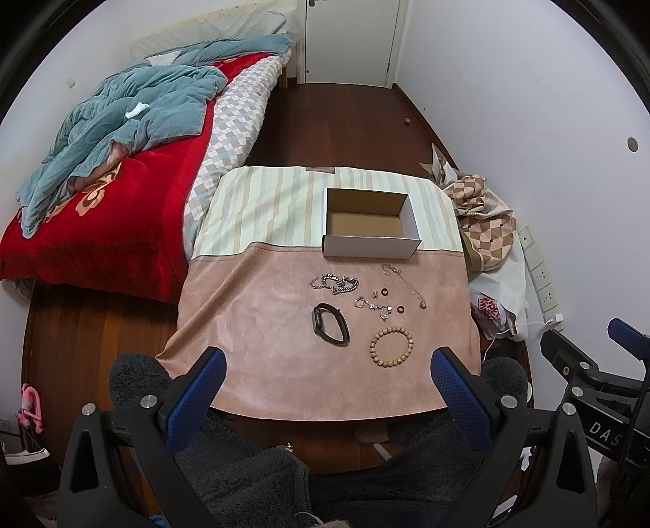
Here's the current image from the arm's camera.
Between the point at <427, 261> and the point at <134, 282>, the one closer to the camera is the point at <427, 261>.
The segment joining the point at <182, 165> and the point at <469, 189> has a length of 38.7 inches.
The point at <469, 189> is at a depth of 32.2 inches.
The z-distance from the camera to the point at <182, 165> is 20.8 inches.
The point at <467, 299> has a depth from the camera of 18.3 inches.
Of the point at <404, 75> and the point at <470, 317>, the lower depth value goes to the point at <470, 317>.
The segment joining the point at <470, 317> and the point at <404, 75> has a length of 92.0 inches.
